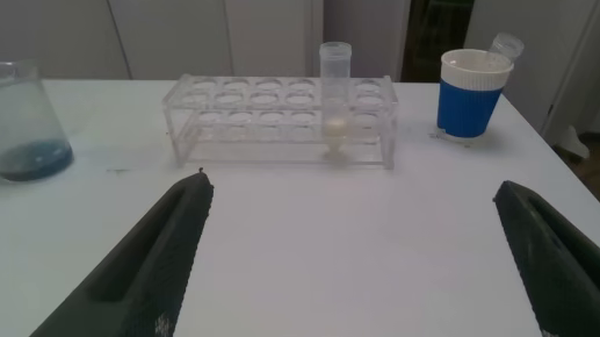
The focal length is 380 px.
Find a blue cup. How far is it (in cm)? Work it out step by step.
Position in the image: (472, 102)
Opposite edges: (470, 139), (478, 51)
Apparent span = sqrt((478 - 470)**2 + (139 - 51)**2) = 88 px
Actual span ~ 10.3 cm
Distance = focal length * actual span / apparent span = 380 * 10.3 / 88 = 44.5 cm
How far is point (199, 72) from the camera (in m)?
1.384
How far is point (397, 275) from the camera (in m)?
0.298
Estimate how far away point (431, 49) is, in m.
2.660
